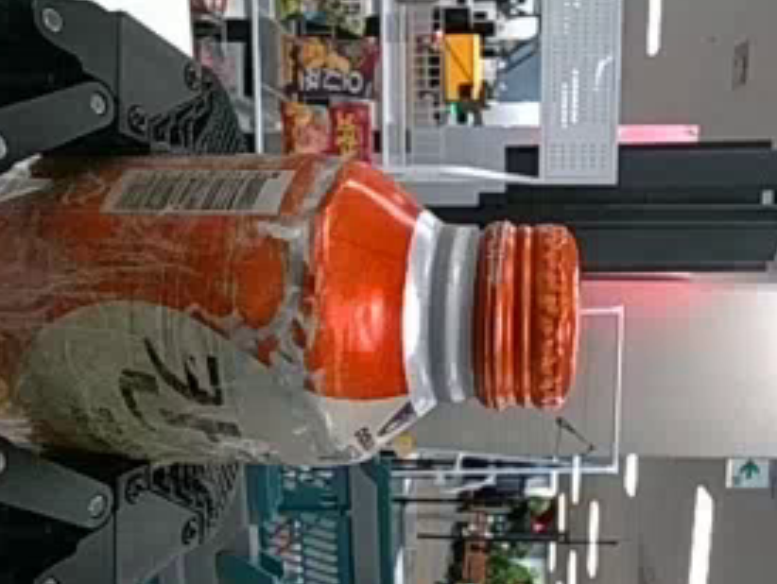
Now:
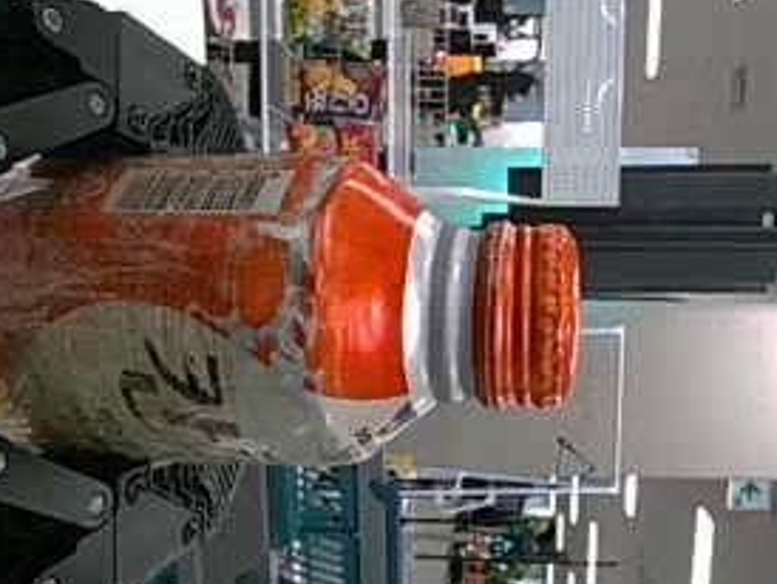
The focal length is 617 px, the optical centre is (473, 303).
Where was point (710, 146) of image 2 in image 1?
[710, 122]
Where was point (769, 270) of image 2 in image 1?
[769, 248]
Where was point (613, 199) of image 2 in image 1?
[612, 177]
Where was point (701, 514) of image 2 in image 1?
[701, 493]
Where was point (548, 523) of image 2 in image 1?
[550, 502]
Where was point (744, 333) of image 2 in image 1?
[743, 312]
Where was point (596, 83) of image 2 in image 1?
[595, 62]
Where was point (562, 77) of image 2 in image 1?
[560, 57]
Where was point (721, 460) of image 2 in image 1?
[720, 439]
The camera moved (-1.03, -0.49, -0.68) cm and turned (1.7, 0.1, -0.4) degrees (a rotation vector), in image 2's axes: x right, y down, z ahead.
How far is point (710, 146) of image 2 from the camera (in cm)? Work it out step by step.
In image 1: (710, 122)
Lens distortion: small
Without the rotation = (710, 122) rotated by (-1.7, -0.1, 0.4) degrees = (708, 143)
Shift in y = 143 − 146 = -3 px, too small to triangulate
Estimated depth ≈ 456.9 cm
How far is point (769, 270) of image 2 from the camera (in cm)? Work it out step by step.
In image 1: (769, 248)
Lens distortion: small
Without the rotation = (769, 248) rotated by (-1.7, -0.1, 0.4) degrees = (767, 269)
Shift in x = 767 − 769 = -2 px, too small to triangulate
Estimated depth ≈ 161.4 cm
